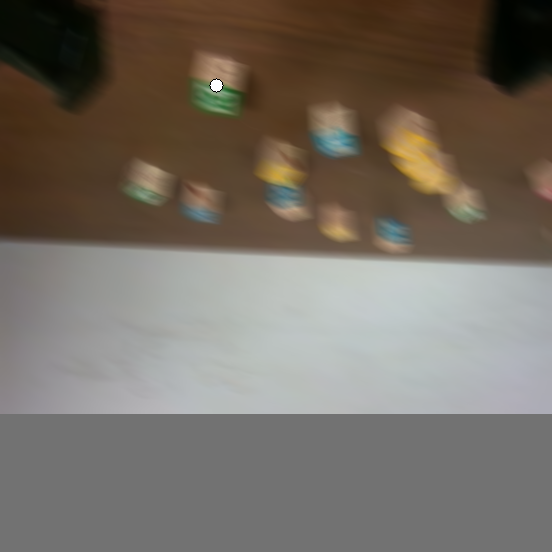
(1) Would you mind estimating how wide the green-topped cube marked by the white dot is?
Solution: 1.2 inches
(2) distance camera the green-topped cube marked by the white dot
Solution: 10.9 inches
